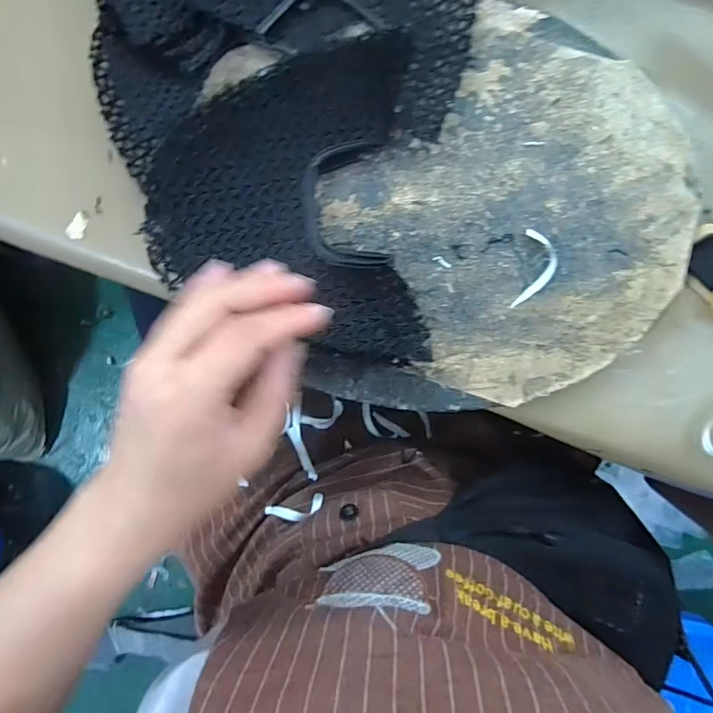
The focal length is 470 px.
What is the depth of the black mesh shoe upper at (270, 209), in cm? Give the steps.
Edges: (387, 31), (387, 361)
True size ≈ 20.7 cm
Size in pixels = 361 - 31 = 330 px
Distance from the camera = focal length · true size / size in pixels = 470 · 20.7 / 330 = 29.5 cm
